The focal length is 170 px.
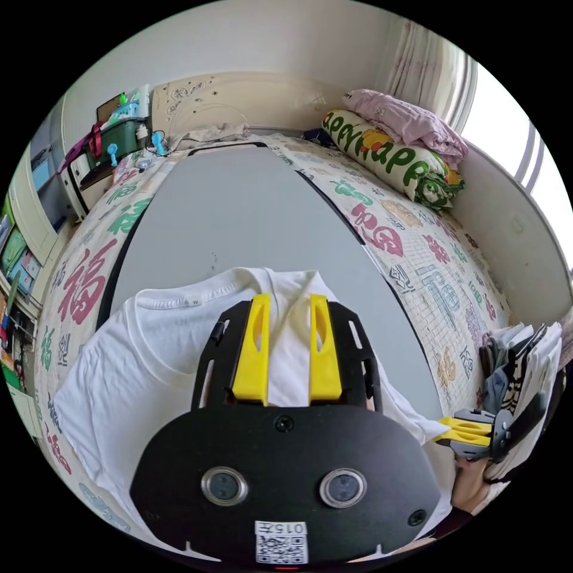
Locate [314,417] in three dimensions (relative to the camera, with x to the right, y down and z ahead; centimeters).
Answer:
(0.9, 4.2, 4.8)

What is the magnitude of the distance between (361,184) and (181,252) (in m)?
0.885

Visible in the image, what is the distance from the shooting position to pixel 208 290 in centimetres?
27.0

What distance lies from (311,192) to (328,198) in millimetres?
64

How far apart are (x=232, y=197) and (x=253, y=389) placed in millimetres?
518

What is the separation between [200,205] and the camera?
0.407 meters

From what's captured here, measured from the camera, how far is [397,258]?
0.412m

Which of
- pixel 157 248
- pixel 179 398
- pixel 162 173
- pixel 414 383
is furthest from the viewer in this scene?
pixel 162 173

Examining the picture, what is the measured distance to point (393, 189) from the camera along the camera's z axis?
0.838 metres

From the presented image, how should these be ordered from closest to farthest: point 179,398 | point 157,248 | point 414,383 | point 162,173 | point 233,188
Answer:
point 179,398 < point 414,383 < point 157,248 < point 233,188 < point 162,173

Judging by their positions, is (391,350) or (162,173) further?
(162,173)

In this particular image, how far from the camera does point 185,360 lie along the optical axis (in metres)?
0.208

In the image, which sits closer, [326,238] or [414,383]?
[414,383]

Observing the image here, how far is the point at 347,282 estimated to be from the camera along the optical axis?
316mm

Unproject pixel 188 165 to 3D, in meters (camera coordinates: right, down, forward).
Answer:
(-0.501, -0.643, 0.609)

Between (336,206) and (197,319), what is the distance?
502 millimetres

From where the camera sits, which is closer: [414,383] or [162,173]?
[414,383]

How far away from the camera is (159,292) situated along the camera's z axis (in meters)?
0.250

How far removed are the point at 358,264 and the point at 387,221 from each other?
35.5cm

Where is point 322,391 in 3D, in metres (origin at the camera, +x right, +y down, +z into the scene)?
(0.014, 0.041, 0.062)

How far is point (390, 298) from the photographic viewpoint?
30.9cm

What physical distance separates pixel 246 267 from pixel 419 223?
2.751 ft

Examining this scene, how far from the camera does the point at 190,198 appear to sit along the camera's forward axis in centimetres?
42.7
